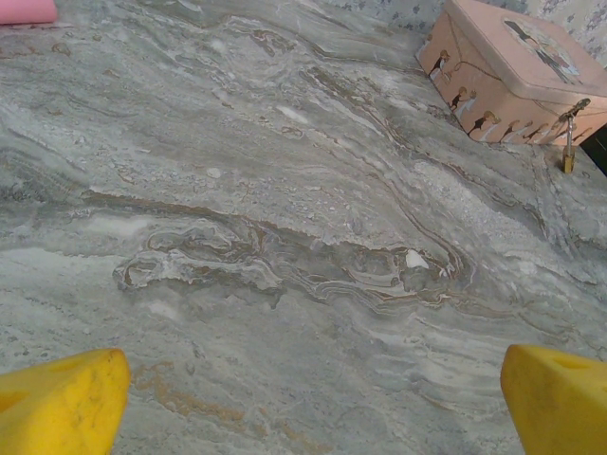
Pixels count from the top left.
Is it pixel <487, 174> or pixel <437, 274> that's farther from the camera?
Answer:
pixel <487, 174>
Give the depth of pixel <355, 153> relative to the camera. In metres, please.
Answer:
0.364m
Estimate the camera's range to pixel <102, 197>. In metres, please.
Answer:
0.246m
